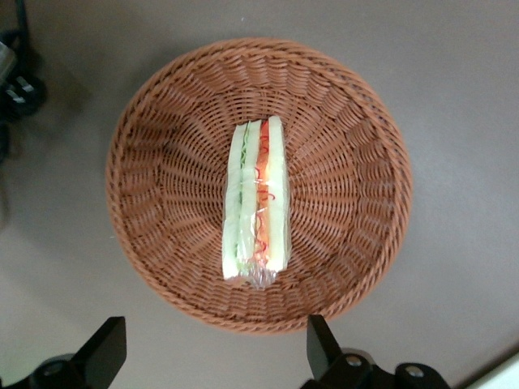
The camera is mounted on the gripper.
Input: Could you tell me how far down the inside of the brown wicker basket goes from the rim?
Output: 4.7 cm
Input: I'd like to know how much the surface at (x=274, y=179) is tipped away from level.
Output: 35 deg
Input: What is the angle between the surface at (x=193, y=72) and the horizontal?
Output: 58 deg
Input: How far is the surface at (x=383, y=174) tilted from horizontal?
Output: 56 deg
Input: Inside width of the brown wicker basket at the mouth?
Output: 27.1 cm
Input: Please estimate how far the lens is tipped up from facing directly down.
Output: 15 deg
